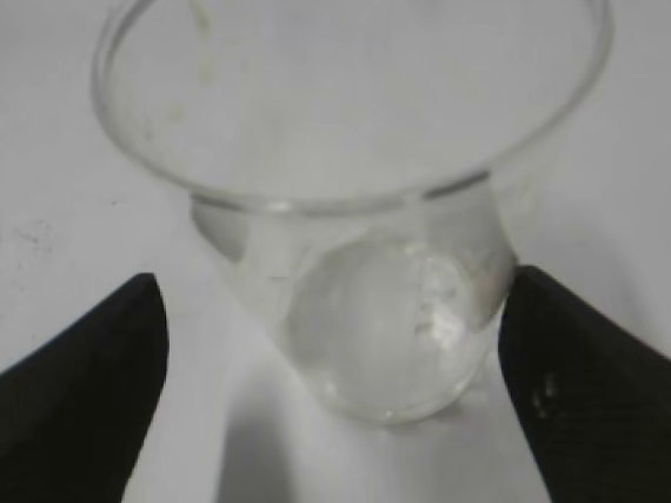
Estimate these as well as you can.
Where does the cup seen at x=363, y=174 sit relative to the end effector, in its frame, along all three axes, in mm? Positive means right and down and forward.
10, -3, 74

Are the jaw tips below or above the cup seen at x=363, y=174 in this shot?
below

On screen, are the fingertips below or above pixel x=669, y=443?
above

